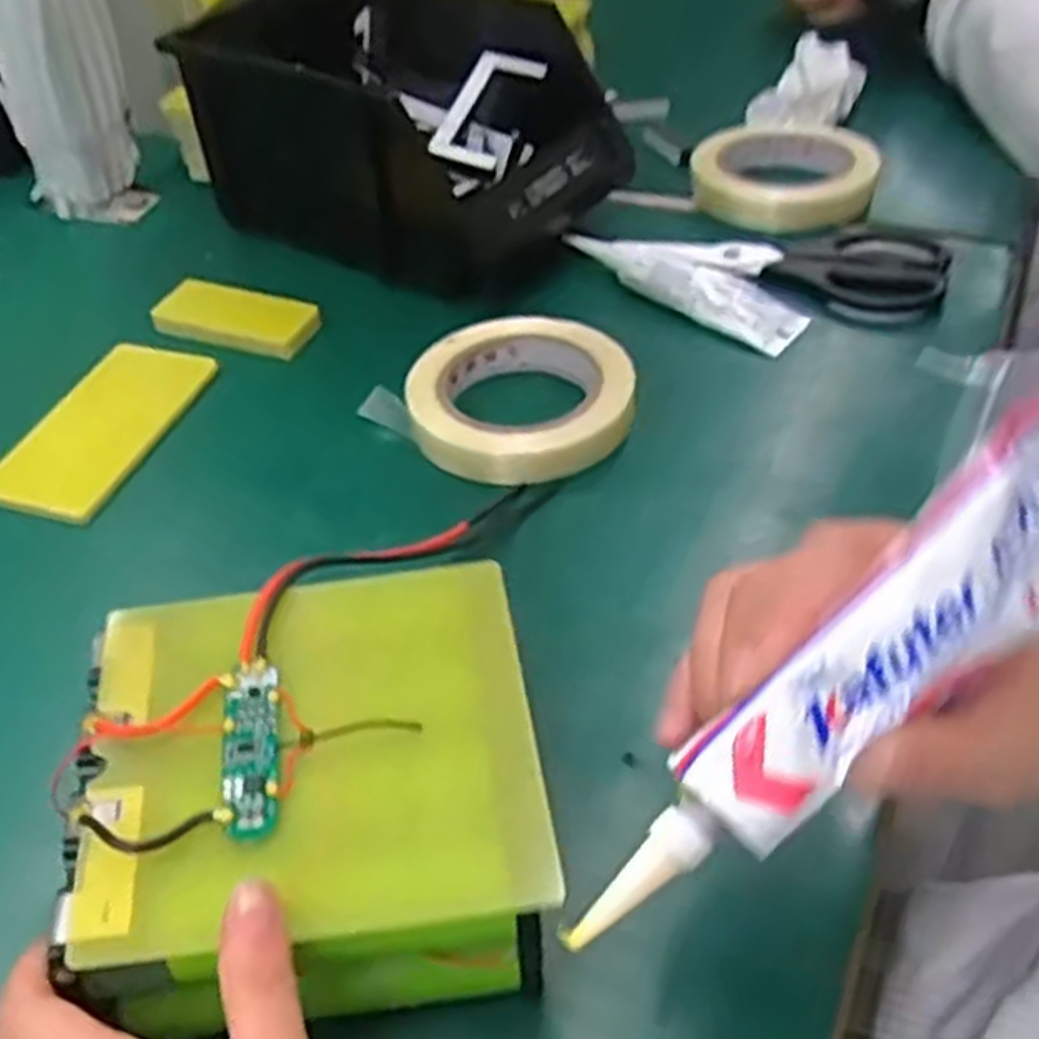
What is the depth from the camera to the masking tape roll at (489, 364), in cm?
54.9
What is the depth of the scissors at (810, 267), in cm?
63.5
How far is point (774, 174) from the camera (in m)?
0.689
